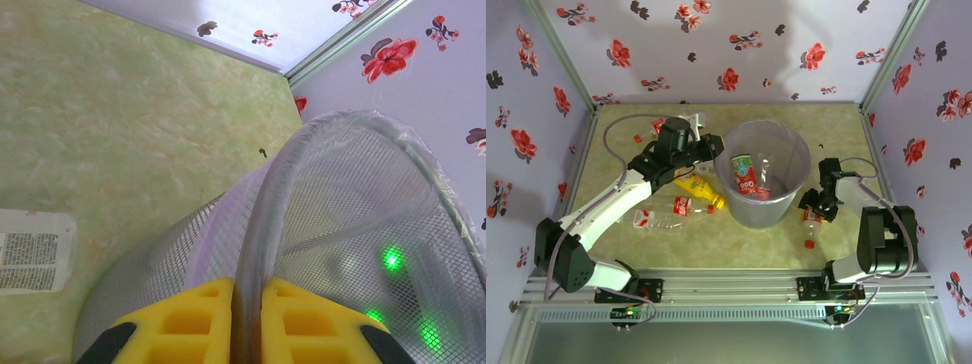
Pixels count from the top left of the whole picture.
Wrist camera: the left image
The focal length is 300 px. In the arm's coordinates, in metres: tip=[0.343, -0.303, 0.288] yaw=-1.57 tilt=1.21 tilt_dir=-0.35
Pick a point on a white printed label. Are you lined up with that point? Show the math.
White printed label: pixel (30, 250)
Going straight down, the gripper lands at: (246, 274)
Error right in the image: about -0.042 m
Error up in the image: about 0.048 m
Image right, in the arm's axes = (cos(yaw), sin(yaw)) = (cos(-1.57), sin(-1.57)) = (0.001, -1.000)
Image up, in the arm's axes = (-sin(yaw), cos(yaw)) = (1.000, 0.001)
Move = error right * image right + error up * image up = -0.042 * (0.001, -1.000) + 0.048 * (1.000, 0.001) = (0.048, 0.042) m
Target = tip + move = (0.343, -0.303) + (0.048, 0.042) = (0.391, -0.261) m
Length of the move = sqrt(0.048^2 + 0.042^2) = 0.064 m
Lined up (within 0.02 m)? 0.064 >= 0.02, so no
